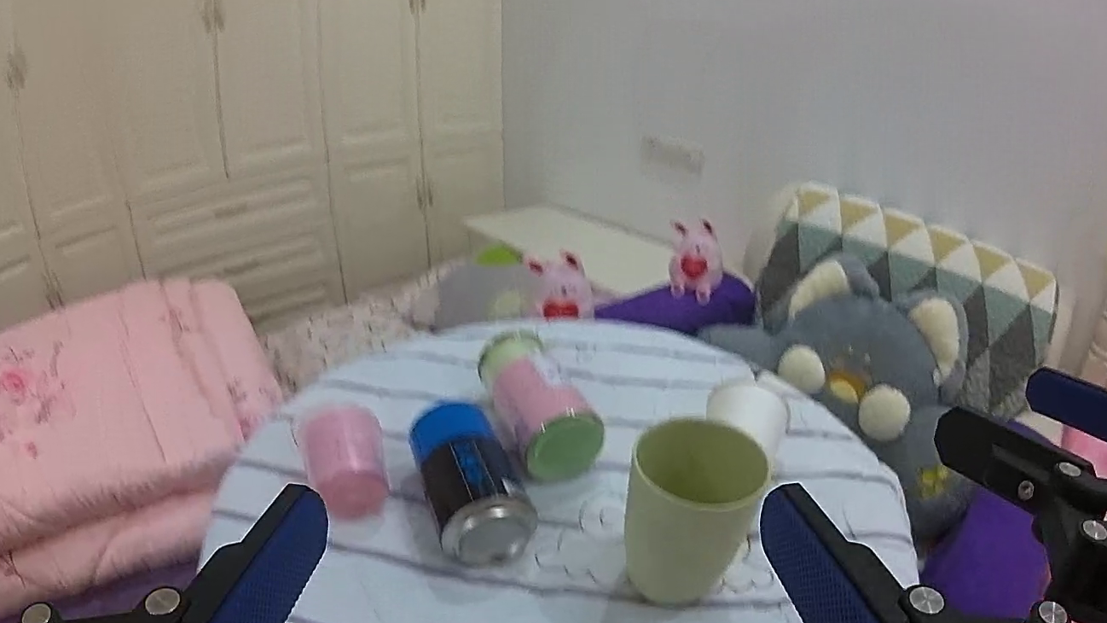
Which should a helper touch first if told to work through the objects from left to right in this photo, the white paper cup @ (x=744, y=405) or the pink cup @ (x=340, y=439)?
the pink cup
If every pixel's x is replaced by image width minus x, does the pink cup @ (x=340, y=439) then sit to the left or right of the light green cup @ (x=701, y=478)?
right
